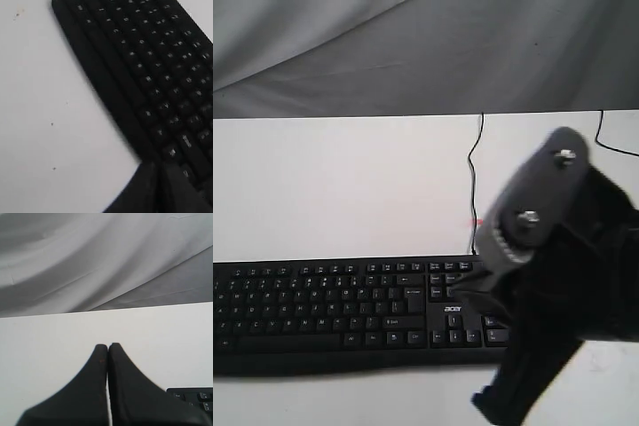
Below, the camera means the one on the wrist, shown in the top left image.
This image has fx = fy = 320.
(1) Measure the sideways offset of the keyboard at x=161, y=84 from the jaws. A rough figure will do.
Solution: right by 1 cm
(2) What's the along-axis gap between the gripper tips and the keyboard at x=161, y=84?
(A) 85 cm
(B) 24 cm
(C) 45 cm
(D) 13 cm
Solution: (B) 24 cm
